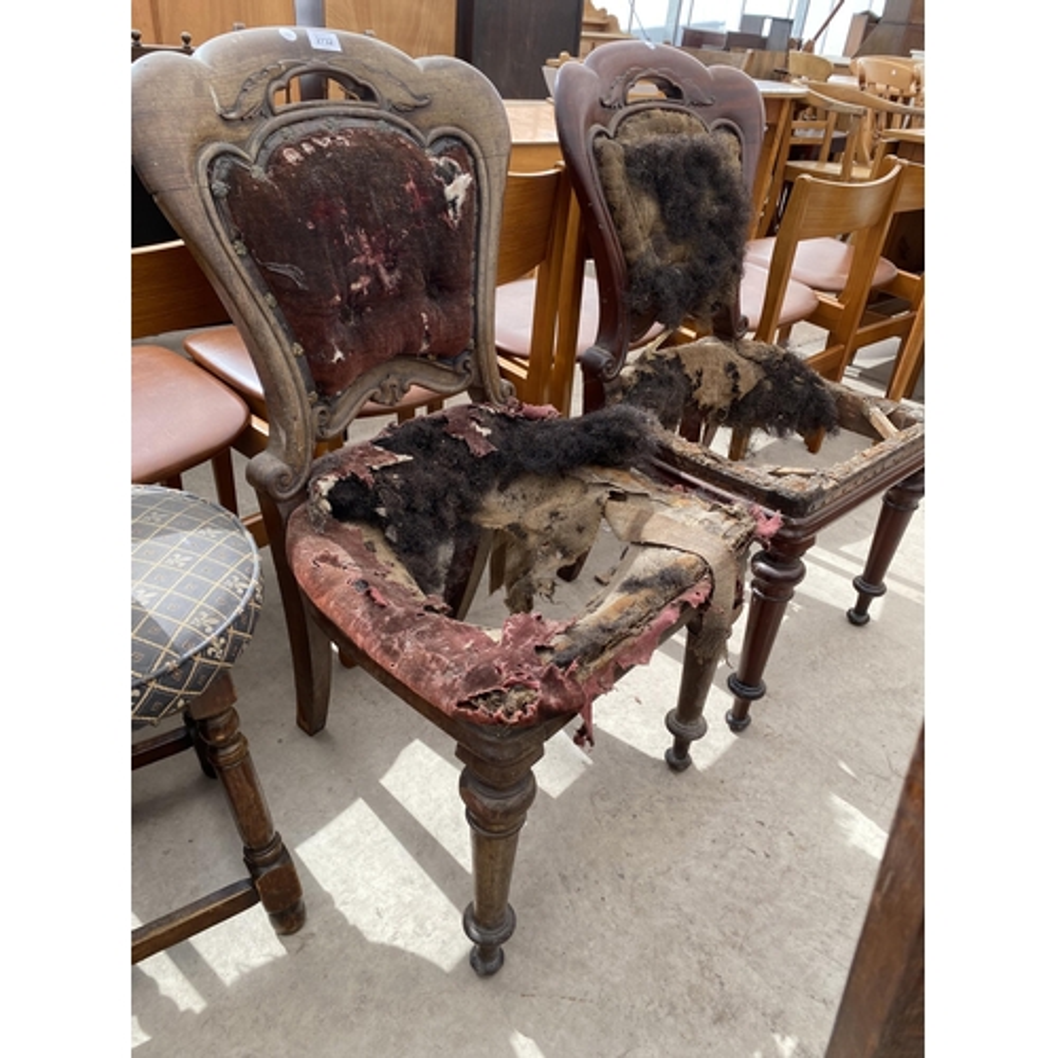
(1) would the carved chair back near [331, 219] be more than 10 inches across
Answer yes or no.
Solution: yes
